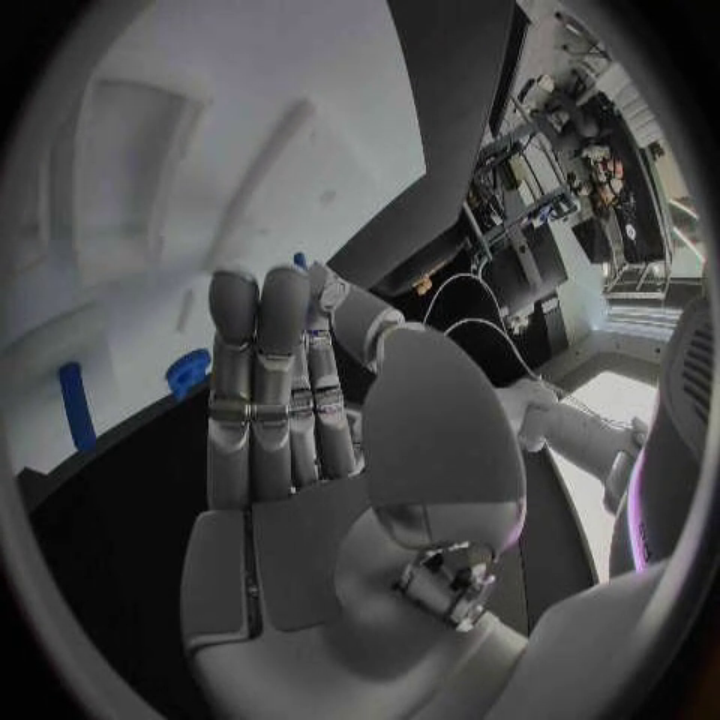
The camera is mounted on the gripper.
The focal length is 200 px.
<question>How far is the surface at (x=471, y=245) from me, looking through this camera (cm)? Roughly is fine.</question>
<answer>Approx. 113 cm.</answer>
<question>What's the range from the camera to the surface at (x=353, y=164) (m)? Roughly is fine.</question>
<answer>Approx. 0.11 m.</answer>
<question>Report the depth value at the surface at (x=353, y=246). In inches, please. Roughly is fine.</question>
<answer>Approx. 10 in.</answer>
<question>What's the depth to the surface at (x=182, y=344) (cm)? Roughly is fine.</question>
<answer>Approx. 16 cm.</answer>
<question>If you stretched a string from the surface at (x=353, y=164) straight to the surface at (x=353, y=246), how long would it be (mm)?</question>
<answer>Approx. 156 mm.</answer>
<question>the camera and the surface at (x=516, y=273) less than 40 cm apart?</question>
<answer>No.</answer>
